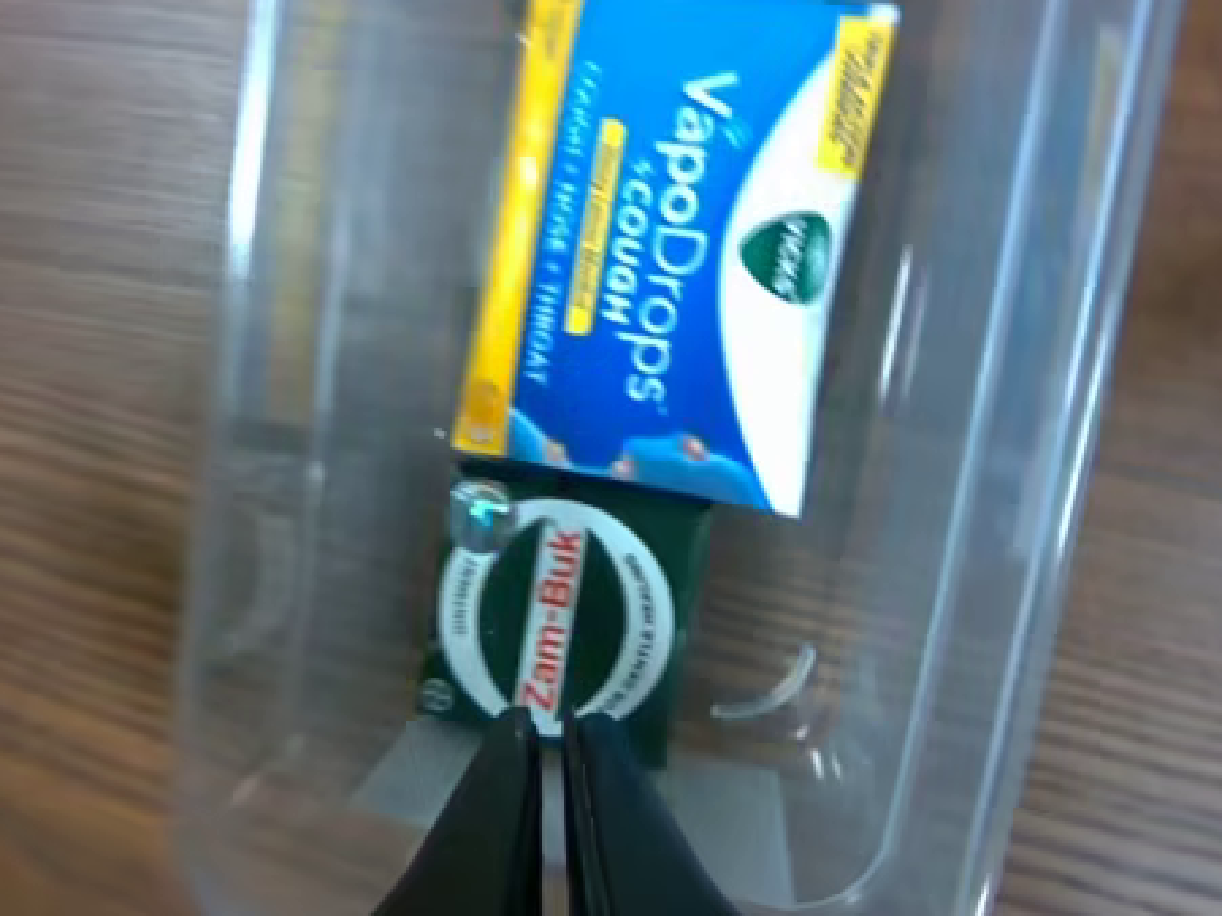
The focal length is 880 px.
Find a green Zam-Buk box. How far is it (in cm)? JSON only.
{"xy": [559, 632], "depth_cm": 20.2}
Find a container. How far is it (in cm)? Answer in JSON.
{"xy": [860, 689], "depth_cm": 22.4}
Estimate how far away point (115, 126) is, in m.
0.249
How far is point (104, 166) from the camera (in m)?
0.250
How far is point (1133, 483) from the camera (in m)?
0.212
